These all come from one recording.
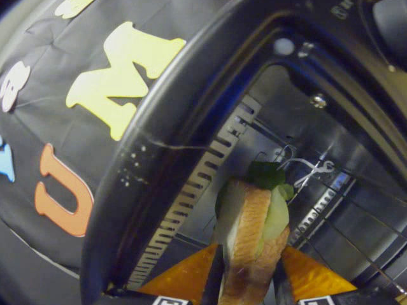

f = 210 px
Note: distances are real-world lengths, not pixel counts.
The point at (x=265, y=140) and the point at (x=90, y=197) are 57.9 cm apart.
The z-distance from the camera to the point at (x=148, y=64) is 53.1 cm.
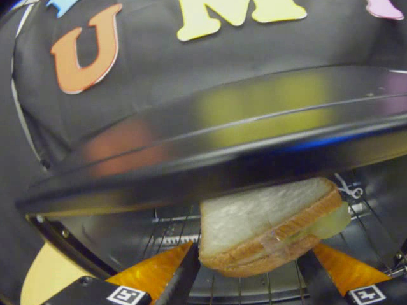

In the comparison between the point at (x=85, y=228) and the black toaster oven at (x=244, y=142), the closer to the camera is the black toaster oven at (x=244, y=142).
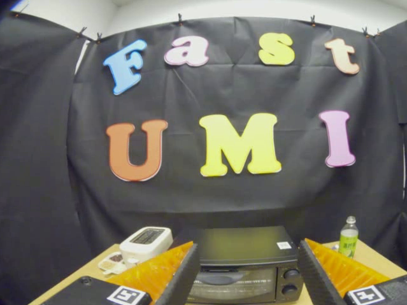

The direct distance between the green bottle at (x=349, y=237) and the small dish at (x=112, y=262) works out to 85.5 cm.
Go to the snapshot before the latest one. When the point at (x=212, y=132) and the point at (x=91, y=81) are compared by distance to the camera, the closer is the point at (x=212, y=132).
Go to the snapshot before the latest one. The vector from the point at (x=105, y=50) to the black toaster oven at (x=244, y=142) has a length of 66.8 cm.
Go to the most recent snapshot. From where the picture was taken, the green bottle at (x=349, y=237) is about 47.4 cm away.
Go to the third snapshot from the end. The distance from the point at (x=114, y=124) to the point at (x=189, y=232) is 41.4 cm.
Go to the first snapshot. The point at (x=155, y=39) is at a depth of 52.5 cm.
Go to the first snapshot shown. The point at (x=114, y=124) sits 55.5 cm from the camera.
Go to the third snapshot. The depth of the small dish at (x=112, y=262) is 64.7 cm.
